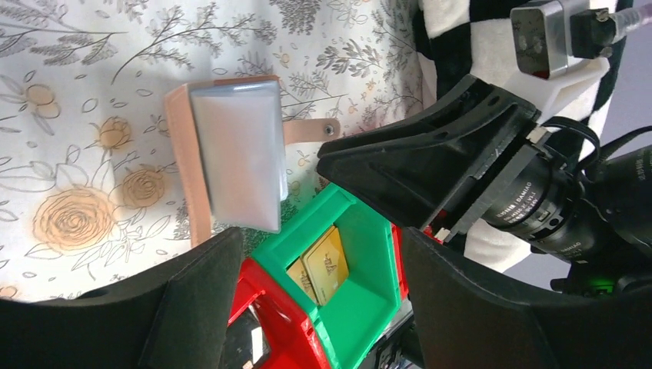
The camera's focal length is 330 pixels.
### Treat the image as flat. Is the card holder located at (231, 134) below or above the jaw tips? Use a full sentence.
The card holder located at (231, 134) appears above the jaw tips in the image.

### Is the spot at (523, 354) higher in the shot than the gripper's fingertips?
No.

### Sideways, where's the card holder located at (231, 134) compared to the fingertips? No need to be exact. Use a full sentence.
To line the gripper up with the card holder, it needs to move 0.06 m to the left.

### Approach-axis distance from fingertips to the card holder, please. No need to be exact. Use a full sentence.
The card holder lies ahead of the gripper tips, along the gripper axis, by 0.09 m.

